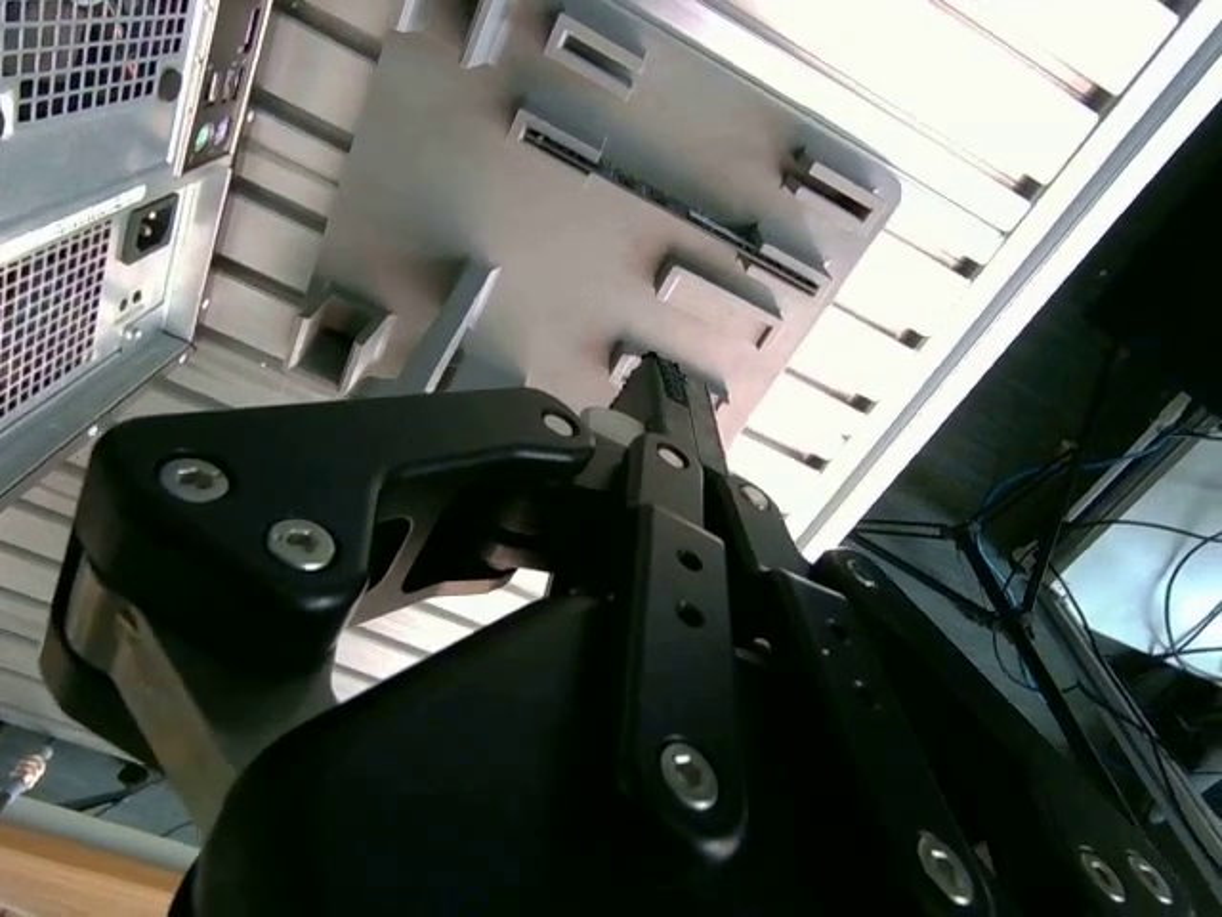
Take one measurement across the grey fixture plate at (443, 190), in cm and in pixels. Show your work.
Physical size ≈ 21.2 cm
Edges: (356, 145), (834, 294)
Size in the image = sqrt((834 - 356)^2 + (294 - 145)^2) = 501 px
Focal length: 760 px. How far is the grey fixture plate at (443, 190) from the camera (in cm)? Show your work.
Depth = focal length * physical size / size in the image = 760 * 21.2 / 501 = 32.2 cm
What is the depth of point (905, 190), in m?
0.32
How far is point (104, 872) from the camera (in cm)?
80.6
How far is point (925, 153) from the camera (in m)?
0.32
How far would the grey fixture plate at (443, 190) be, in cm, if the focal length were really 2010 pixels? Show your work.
Depth = focal length * physical size / size in the image = 2010 * 21.2 / 501 = 85.1 cm
